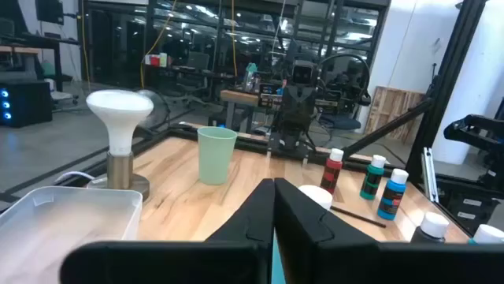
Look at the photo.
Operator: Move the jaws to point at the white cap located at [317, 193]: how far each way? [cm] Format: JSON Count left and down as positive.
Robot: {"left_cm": -4.1, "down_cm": 5.1}
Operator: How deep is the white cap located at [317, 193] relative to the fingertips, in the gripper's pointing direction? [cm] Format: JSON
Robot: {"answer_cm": 8.1}
